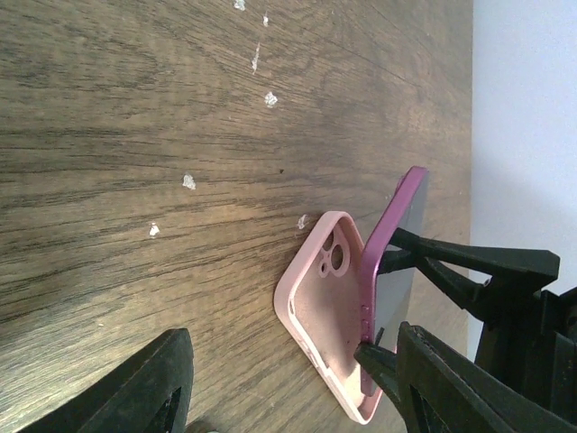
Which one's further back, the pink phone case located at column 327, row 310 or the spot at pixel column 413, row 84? The spot at pixel column 413, row 84
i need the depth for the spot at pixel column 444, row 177 0.432 metres
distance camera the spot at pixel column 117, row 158 0.113 metres
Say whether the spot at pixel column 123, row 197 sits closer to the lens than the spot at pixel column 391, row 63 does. Yep
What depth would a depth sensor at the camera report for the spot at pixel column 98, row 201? 0.109 metres
